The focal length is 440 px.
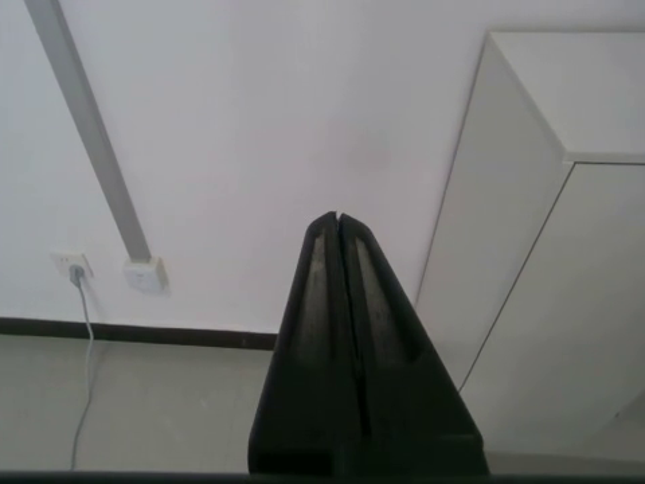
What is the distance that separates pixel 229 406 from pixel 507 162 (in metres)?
0.80

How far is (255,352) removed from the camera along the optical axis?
42.75 inches

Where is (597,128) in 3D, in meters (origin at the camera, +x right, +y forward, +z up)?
(0.230, 0.381, 0.095)

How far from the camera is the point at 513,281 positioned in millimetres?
465

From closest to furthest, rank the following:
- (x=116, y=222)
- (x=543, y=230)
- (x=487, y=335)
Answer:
1. (x=543, y=230)
2. (x=487, y=335)
3. (x=116, y=222)

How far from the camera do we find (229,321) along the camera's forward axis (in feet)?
3.37

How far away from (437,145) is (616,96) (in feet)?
0.91

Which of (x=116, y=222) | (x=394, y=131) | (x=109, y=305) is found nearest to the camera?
(x=394, y=131)

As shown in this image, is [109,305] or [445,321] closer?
[445,321]

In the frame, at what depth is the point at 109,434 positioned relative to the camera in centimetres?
94.3

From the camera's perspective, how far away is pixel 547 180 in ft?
1.30

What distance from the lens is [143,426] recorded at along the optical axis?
0.96 m

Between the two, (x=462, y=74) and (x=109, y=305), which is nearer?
(x=462, y=74)

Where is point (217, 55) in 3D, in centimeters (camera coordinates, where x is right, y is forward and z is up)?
(-14.4, 59.3, 25.2)

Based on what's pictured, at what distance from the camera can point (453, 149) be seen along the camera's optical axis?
681 millimetres

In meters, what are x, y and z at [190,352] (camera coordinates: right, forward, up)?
(-0.330, 1.076, -0.276)

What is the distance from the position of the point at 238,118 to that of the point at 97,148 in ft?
0.77

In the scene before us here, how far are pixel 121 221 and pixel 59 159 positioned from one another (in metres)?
0.14

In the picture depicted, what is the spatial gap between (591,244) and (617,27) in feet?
1.04

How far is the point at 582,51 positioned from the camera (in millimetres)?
499

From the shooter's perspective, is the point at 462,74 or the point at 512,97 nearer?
the point at 512,97

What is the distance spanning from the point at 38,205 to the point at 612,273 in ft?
2.91

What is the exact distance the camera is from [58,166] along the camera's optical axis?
0.72m
